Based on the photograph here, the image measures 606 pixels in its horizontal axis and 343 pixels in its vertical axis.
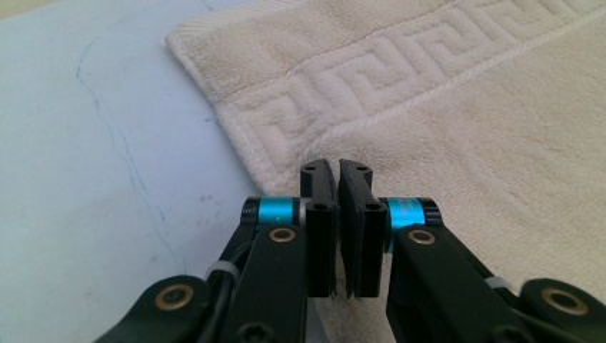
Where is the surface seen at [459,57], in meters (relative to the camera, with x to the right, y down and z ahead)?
(0.073, -0.053, 0.144)

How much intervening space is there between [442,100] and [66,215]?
156 millimetres

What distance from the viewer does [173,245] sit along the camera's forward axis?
0.106 m

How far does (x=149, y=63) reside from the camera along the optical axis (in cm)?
14.6

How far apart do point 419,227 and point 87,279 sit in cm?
10.4

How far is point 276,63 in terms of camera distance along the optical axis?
134mm

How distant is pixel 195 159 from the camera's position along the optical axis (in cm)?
12.2

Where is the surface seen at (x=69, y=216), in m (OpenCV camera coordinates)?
(-0.084, 0.016, 0.110)

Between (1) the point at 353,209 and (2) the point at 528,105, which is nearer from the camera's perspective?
(1) the point at 353,209

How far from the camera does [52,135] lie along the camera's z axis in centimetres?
12.6

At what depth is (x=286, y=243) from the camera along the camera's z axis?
0.226 ft

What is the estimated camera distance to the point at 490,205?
0.374 feet

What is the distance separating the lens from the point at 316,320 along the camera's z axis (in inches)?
3.20

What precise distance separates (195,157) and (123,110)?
42 mm

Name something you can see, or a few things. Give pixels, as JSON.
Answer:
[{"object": "woven key band", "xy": [372, 79]}]

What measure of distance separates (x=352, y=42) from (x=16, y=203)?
153 mm
